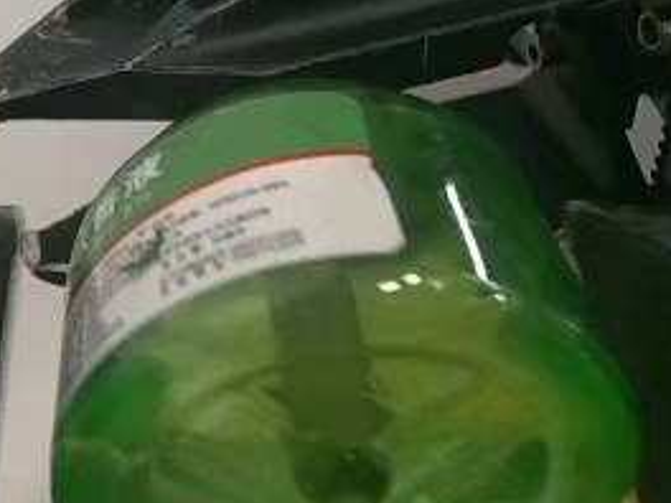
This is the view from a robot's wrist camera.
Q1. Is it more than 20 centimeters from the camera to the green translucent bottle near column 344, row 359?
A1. No

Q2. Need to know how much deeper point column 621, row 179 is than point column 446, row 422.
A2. I'd say 3.6 centimeters.

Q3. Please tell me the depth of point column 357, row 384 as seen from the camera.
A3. I'd say 7.9 centimeters.

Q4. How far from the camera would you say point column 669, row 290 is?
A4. Approximately 8.3 centimeters.

